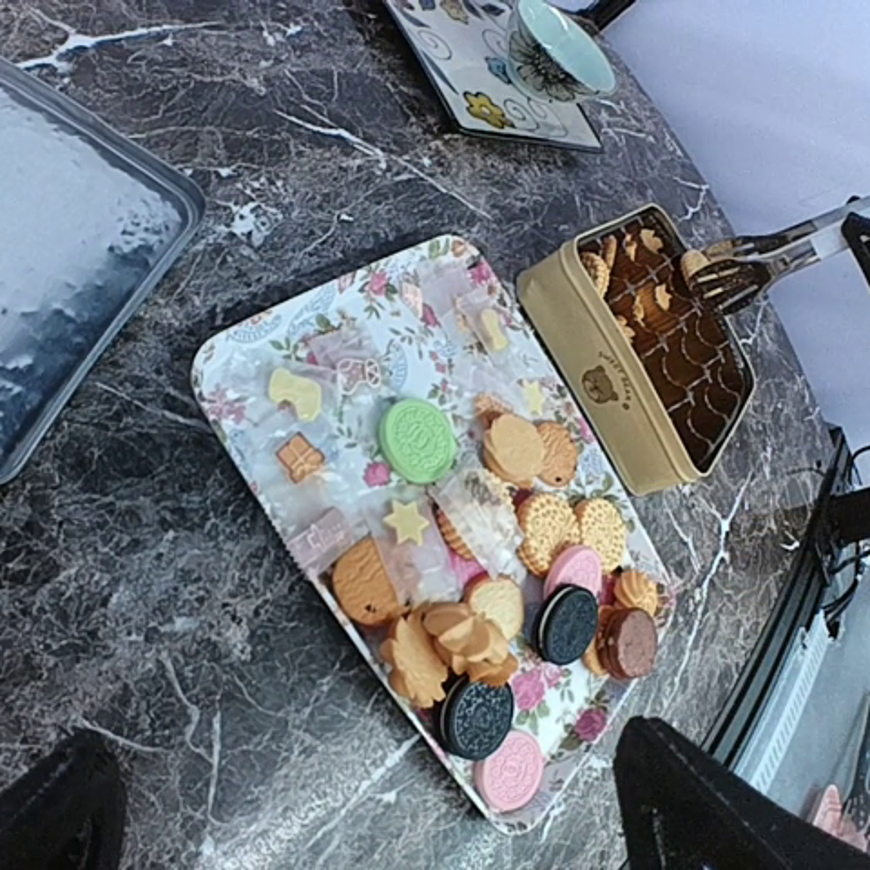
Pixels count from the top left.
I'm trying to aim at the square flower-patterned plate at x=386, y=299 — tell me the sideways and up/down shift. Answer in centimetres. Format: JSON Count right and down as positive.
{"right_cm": 1.2, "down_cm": -1.8}
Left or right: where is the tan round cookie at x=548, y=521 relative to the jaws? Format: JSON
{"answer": "right"}
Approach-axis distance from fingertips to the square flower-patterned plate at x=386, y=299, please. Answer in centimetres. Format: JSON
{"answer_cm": 28.2}
